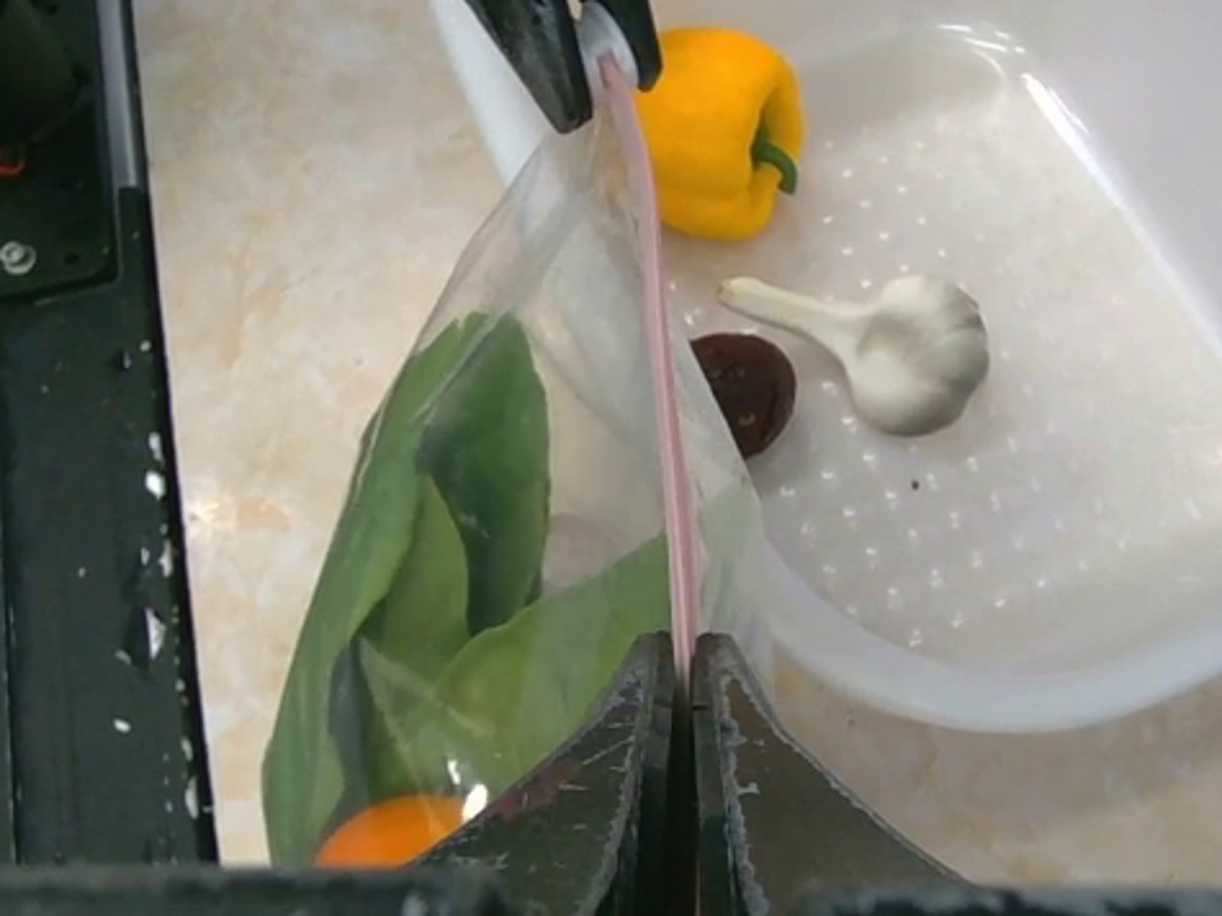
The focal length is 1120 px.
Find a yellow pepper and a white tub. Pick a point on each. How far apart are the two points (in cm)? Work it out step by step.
Yellow pepper: at (721, 104), depth ~ 41.5 cm
White tub: at (1184, 111), depth ~ 43.7 cm
Difference across the image ~ 18.3 cm
Depth difference = 43.7 - 41.5 = 2.2 cm
Total distance = sqrt(difference across the image**2 + depth difference**2) = sqrt(18.3**2 + 2.2**2) = 18.4 cm
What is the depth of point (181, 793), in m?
0.40
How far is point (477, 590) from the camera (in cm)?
22.7
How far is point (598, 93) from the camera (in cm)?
18.4
